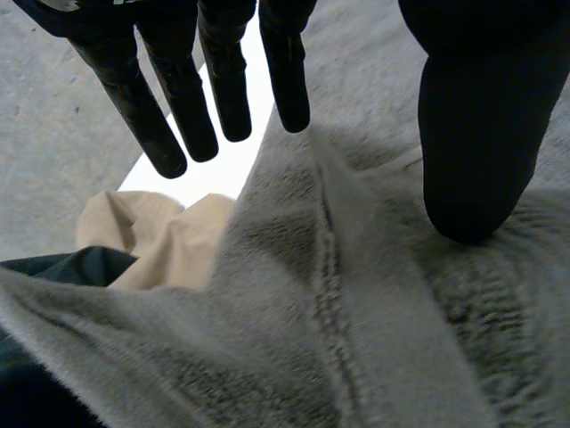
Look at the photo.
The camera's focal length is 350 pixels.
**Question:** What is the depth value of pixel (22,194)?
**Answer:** 18.4 in

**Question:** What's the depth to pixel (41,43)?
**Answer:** 16.7 in

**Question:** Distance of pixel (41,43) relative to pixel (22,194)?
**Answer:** 7.7 in

